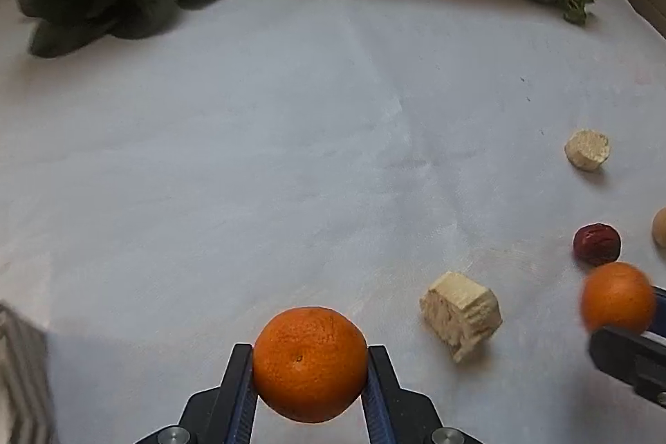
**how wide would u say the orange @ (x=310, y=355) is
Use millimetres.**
30 millimetres.

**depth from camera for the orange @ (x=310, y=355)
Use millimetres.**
105 millimetres.

